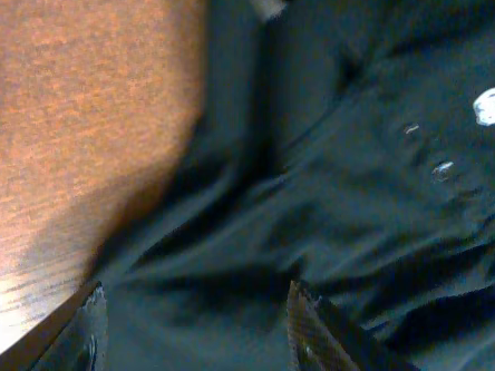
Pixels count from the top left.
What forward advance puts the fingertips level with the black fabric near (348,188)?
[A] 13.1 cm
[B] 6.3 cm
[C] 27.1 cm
A

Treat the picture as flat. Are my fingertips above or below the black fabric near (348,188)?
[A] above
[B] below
B

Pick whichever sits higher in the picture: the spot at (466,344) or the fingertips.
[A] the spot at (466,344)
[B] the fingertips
B

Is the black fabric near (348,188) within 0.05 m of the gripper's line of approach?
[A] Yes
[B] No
B

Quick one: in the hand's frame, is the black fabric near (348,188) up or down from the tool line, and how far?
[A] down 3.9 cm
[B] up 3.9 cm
A

